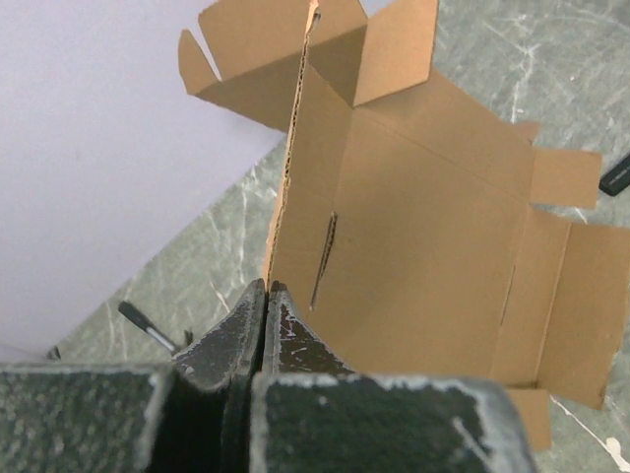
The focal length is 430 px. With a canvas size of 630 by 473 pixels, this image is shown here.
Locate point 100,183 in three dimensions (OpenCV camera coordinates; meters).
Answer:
(-0.297, -0.073, 0.569)

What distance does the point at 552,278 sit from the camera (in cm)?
44.5

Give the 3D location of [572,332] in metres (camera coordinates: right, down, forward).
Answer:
(0.255, 0.096, 0.436)

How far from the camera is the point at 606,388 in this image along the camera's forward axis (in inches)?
16.95

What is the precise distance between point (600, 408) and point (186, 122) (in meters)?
0.585

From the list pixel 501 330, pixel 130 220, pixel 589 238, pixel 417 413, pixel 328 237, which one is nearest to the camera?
pixel 417 413

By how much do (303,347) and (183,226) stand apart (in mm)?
654

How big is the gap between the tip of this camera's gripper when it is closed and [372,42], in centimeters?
16.6

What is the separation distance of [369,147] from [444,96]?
8.6 centimetres

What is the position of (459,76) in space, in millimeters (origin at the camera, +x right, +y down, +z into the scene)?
(215, -239, 649)

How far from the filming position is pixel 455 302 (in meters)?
0.325

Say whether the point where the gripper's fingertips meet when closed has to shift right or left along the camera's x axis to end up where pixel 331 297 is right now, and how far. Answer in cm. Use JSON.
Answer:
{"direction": "right", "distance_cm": 2.4}

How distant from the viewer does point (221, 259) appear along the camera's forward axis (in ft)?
2.125

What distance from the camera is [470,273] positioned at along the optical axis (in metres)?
0.338

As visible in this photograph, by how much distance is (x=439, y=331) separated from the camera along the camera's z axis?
1.029ft

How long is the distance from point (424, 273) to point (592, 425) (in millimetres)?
280

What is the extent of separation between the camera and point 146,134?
1.856 feet

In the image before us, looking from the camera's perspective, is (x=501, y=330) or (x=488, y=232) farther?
(x=501, y=330)

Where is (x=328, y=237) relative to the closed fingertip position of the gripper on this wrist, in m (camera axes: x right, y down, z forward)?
(0.022, -0.018, 0.080)

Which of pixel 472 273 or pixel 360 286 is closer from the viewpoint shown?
pixel 360 286

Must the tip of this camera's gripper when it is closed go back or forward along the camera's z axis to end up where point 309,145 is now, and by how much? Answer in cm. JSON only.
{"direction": "forward", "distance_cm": 5.0}

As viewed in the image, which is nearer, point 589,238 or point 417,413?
point 417,413

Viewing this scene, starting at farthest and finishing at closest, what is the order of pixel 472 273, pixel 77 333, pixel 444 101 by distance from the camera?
1. pixel 77 333
2. pixel 472 273
3. pixel 444 101

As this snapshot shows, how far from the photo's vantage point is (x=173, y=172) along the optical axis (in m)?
0.631

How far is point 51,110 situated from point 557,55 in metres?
0.666

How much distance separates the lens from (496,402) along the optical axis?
3.3 centimetres

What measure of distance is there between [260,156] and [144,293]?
294 mm
